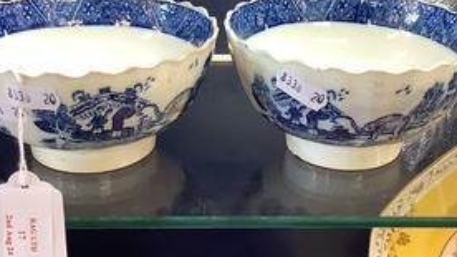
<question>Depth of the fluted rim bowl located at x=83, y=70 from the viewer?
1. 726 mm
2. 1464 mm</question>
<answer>1.</answer>
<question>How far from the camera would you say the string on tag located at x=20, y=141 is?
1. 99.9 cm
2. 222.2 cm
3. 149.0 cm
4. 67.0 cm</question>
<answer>4.</answer>
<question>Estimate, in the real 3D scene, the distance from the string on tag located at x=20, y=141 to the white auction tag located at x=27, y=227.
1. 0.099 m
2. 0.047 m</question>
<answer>2.</answer>
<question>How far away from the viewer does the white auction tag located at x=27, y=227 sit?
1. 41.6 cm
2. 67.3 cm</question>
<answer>2.</answer>
